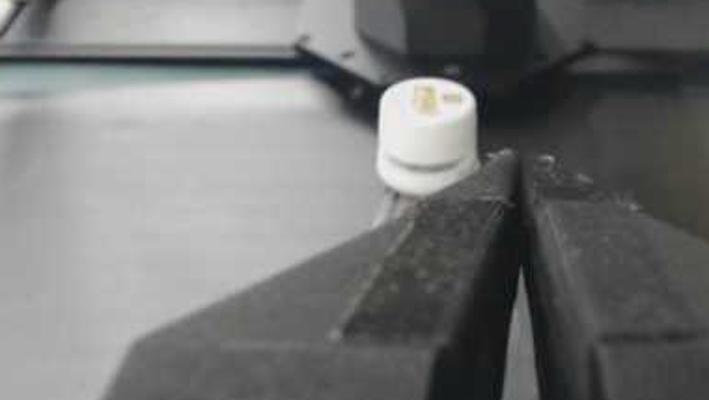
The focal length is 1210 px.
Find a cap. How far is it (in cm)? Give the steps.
Position in the image: (428, 135)
Edge pixels: (377, 137), (476, 137)
Apparent size = 476 - 377 = 99 px
True size: about 3.2 cm
Depth = focal length * true size / apparent size = 1210 * 3.2 / 99 = 39.1 cm
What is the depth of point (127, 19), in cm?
92.2
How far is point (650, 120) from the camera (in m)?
0.793
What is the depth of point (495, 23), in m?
0.802
